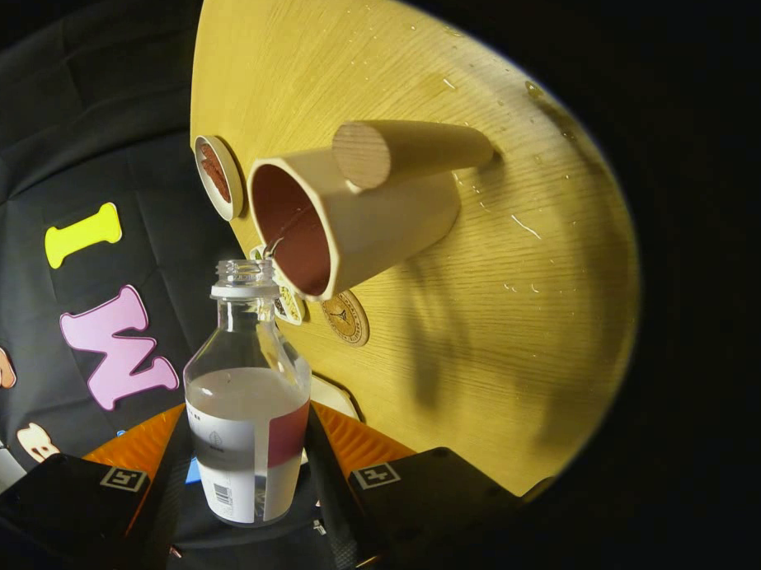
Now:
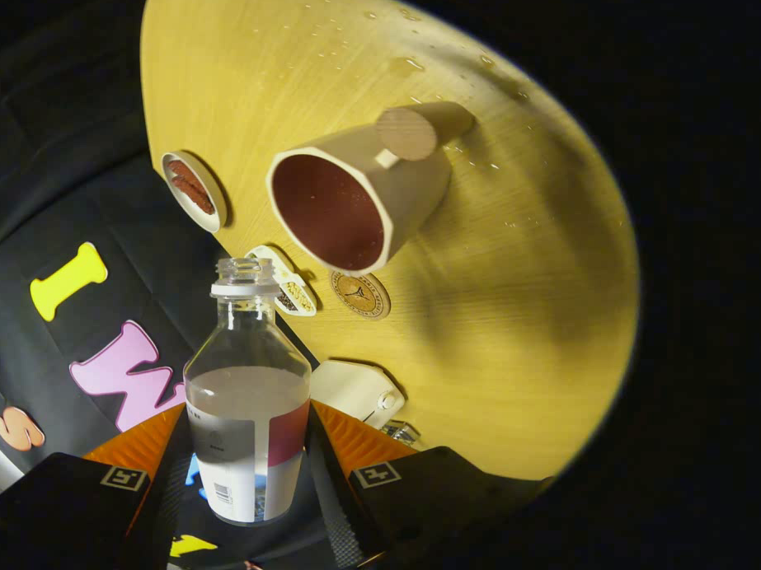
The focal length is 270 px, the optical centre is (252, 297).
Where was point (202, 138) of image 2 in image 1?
[234, 128]
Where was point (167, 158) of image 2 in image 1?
[200, 141]
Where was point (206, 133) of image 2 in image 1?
[239, 124]
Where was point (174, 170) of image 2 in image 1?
[204, 153]
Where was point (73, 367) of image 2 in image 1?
[64, 318]
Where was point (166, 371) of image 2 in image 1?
[150, 341]
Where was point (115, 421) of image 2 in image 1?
[89, 379]
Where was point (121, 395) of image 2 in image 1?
[101, 355]
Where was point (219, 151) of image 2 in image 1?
[247, 142]
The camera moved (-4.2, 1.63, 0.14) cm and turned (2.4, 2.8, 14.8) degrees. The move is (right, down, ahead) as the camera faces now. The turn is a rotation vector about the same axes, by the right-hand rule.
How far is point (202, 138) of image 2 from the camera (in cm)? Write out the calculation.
In image 1: (234, 128)
Lens distortion: too large to triangulate
Depth by eye ≈ 37.1 cm
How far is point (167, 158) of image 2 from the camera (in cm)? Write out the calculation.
In image 1: (200, 141)
Lens distortion: too large to triangulate
Depth by eye ≈ 47.7 cm
